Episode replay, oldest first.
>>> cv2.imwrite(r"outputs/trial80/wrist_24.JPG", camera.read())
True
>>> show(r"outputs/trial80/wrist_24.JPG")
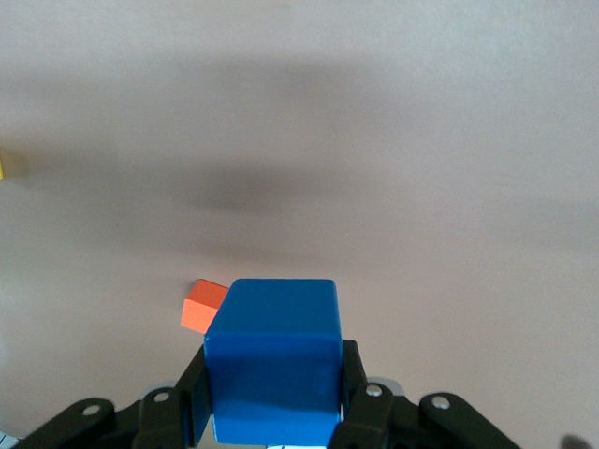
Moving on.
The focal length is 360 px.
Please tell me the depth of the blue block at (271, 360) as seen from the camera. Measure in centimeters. 12.9 cm.
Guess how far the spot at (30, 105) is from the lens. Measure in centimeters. 44.5 cm.
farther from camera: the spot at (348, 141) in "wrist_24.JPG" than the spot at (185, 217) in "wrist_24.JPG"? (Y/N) N.
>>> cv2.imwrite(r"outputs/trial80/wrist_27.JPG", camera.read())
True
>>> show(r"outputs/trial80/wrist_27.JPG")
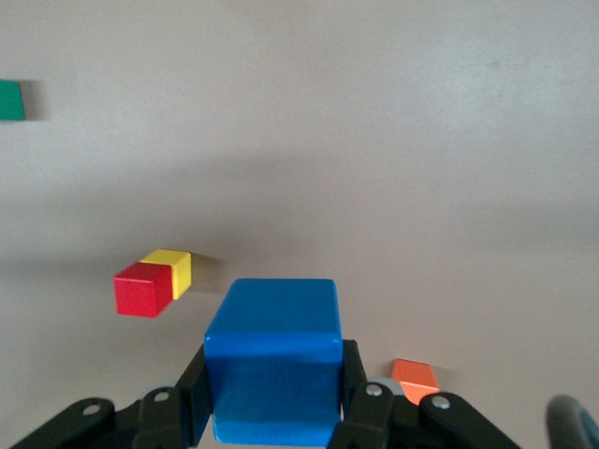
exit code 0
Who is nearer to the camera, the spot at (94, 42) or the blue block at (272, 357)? The blue block at (272, 357).
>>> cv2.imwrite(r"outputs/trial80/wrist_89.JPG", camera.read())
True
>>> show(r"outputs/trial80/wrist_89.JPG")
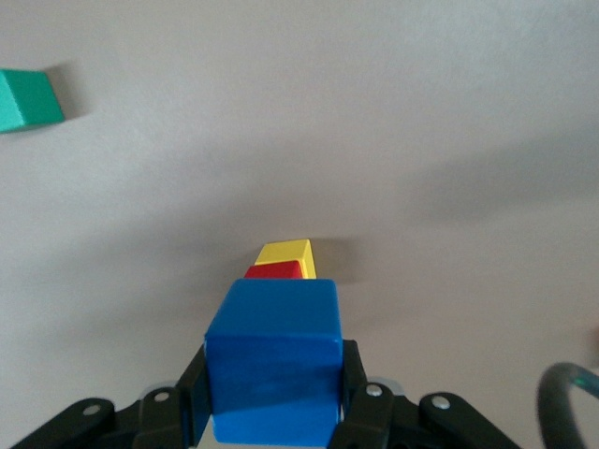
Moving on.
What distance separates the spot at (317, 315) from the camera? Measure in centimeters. 14.2 cm.
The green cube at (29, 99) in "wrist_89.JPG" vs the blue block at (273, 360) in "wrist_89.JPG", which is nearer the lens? The blue block.
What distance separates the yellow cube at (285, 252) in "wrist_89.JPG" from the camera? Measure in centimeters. 35.9 cm.
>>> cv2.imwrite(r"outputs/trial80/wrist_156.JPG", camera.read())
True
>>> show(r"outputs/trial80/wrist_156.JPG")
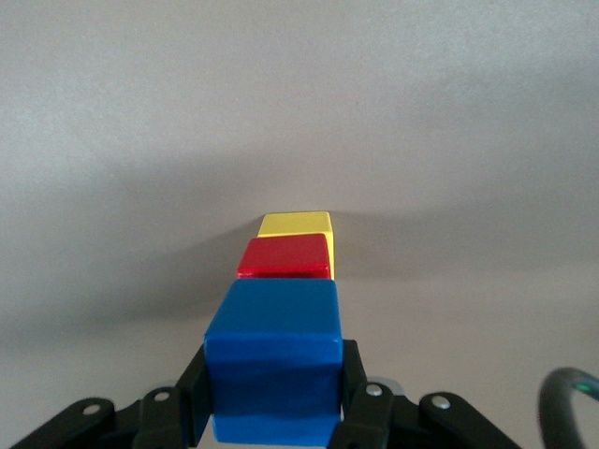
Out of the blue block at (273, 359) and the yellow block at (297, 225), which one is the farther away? The yellow block.
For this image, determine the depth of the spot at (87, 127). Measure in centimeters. 26.0 cm.
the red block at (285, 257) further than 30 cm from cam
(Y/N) N.
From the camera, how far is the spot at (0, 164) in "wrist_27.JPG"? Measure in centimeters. 49.9 cm.
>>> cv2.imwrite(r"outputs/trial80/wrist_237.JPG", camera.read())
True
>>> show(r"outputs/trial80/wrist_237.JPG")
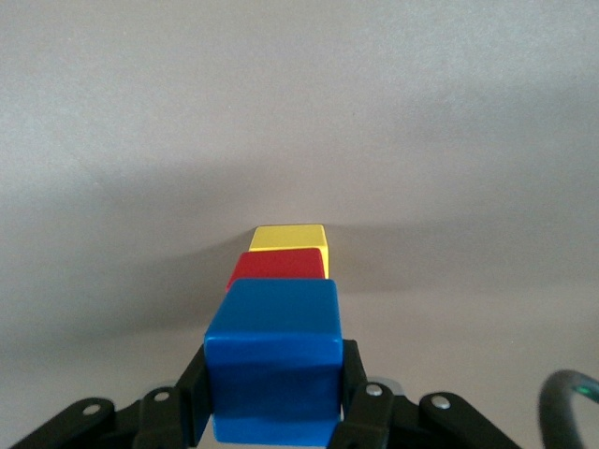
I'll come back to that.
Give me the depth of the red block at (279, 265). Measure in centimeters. 19.8 cm.
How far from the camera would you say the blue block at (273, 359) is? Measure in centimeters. 13.1 cm.
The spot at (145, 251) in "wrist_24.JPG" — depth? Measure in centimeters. 51.5 cm.
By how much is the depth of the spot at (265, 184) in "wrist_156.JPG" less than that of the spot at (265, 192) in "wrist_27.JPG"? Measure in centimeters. 19.6 cm.
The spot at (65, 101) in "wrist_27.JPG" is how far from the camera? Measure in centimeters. 46.6 cm.
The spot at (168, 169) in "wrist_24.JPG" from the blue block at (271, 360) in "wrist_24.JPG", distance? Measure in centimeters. 37.7 cm.
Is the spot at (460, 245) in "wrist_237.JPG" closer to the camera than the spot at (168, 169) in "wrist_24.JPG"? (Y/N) Y.
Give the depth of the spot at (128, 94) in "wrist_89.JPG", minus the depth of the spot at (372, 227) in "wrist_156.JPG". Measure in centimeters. 7.1 cm.
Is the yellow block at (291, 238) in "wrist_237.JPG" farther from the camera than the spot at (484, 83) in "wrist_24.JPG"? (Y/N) N.
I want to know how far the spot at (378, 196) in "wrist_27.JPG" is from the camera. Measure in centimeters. 45.3 cm.
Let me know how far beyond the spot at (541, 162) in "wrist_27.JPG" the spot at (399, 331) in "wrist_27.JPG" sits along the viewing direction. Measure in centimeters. 7.7 cm.
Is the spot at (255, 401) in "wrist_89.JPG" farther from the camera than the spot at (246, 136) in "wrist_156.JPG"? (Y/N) N.
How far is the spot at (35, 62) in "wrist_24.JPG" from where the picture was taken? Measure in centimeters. 41.9 cm.
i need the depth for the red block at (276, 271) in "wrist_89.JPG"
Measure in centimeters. 32.1 cm.
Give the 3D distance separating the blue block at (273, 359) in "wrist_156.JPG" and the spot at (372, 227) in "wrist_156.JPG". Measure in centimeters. 17.0 cm.
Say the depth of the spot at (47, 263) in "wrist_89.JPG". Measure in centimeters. 43.6 cm.
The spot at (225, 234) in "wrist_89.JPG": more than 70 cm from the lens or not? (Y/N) N.
